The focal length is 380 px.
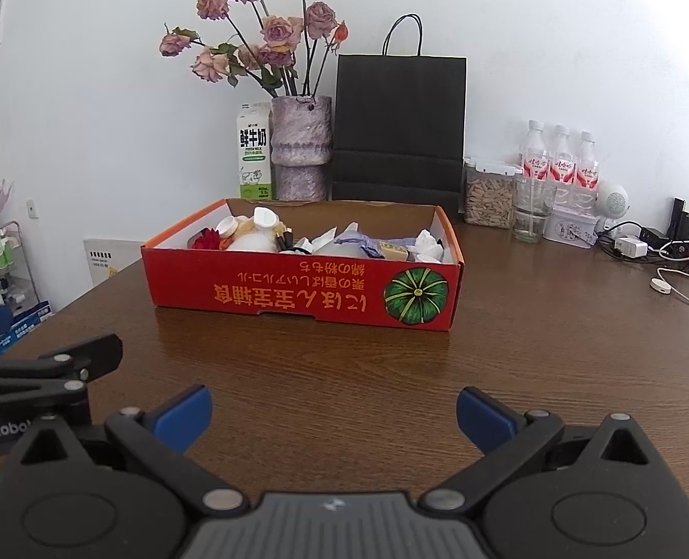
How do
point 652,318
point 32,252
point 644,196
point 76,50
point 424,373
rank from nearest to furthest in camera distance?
point 424,373
point 652,318
point 644,196
point 76,50
point 32,252

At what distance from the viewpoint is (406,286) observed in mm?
338

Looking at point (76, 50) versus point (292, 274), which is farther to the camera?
point (76, 50)

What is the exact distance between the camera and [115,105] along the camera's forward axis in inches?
35.87

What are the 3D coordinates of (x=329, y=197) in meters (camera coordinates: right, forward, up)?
(-0.034, 0.829, 0.183)

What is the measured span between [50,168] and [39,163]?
9.3cm

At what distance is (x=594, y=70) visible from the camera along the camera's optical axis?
0.590m

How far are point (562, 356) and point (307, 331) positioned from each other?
25.0 cm

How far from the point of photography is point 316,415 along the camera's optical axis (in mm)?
254

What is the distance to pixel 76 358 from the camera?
12.8cm

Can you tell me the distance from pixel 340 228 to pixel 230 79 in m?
0.401

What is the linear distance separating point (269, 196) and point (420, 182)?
0.334 metres

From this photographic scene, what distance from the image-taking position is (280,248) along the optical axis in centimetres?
42.6

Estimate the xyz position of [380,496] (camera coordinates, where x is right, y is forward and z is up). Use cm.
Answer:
(0.6, 5.4, -3.6)

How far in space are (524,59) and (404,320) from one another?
66.4 centimetres

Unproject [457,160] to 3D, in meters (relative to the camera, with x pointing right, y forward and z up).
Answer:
(0.212, 0.660, 0.224)

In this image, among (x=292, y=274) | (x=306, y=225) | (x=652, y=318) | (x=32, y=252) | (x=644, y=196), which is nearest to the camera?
(x=292, y=274)

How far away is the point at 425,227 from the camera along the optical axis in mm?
540

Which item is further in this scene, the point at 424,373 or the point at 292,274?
the point at 292,274

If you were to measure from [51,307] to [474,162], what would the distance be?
182.7 cm

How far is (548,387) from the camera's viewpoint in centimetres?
27.5

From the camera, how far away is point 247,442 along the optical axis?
0.748 ft
